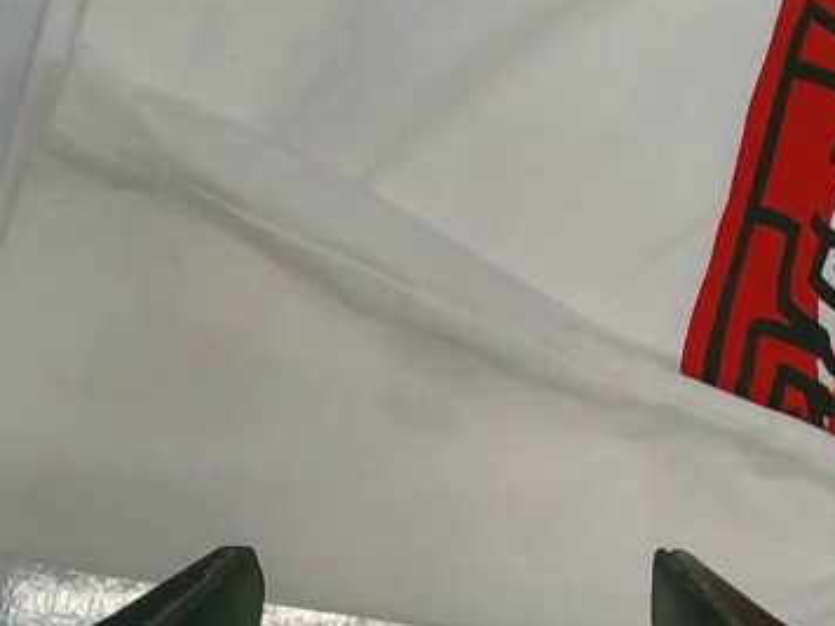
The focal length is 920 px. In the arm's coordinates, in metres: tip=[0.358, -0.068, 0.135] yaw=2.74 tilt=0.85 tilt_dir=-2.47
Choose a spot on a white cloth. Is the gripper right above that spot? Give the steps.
White cloth: pixel (364, 193)
Where the gripper would land: (252, 452)
Gap right in the image ~ 0.034 m
Gap up in the image ~ 0.073 m
Image right, in the arm's axes = (cos(yaw), sin(yaw)) = (cos(2.74), sin(2.74)) = (-0.920, 0.391)
Image up, in the arm's axes = (-sin(yaw), cos(yaw)) = (-0.391, -0.920)
Move = gap right * image right + gap up * image up = 0.034 * (-0.920, 0.391) + 0.073 * (-0.391, -0.920) = (-0.060, -0.054) m
Goal = tip + move = (0.358, -0.068) + (-0.060, -0.054) = (0.298, -0.122) m
Distance to move = sqrt((-0.060)**2 + (-0.054)**2) = 0.081 m
Lined up (within 0.02 m)? 0.081 >= 0.02, so no
